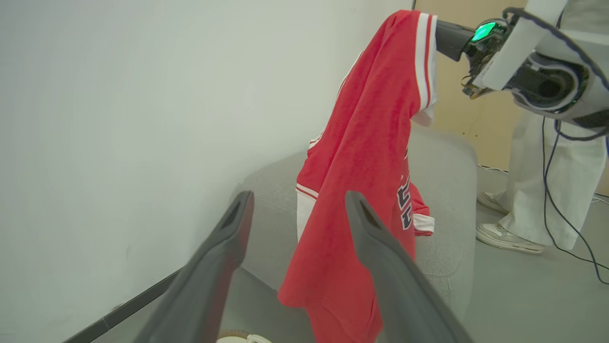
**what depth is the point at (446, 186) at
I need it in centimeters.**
61.0 centimeters

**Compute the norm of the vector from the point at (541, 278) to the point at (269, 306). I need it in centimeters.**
96.0 centimeters

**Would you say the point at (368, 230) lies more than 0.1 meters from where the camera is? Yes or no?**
no

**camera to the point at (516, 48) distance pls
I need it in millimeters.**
177 millimeters

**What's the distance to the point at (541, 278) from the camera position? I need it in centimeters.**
77.5 centimeters

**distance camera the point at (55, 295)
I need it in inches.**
16.7 inches

